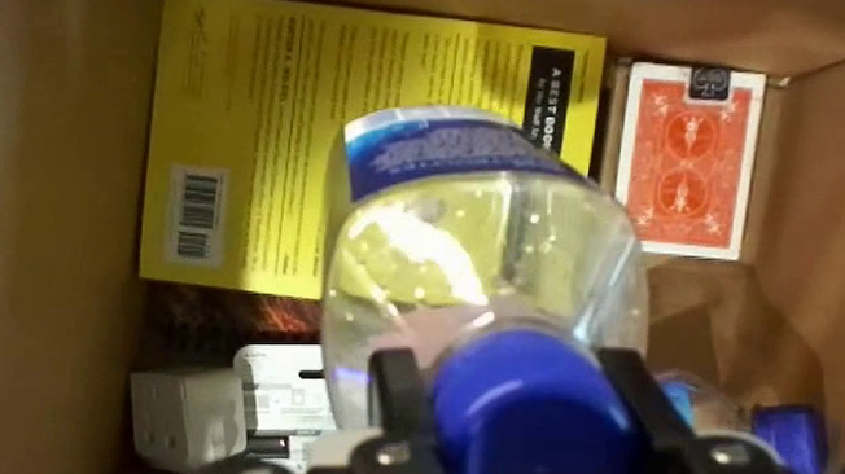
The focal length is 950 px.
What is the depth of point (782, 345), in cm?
44.6
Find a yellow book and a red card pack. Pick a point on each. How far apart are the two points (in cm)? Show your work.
Yellow book: at (272, 145), depth ~ 45.3 cm
Red card pack: at (695, 166), depth ~ 47.2 cm
Offset in the image plane ~ 20.9 cm
Depth offset = 47.2 - 45.3 = 1.9 cm
Straight-line distance = sqrt(offset in the image plane**2 + depth offset**2) = sqrt(20.9**2 + 1.9**2) = 21.0 cm
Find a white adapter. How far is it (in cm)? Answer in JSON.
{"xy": [187, 417], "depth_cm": 45.3}
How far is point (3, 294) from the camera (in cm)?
30.5
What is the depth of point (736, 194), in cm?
47.4
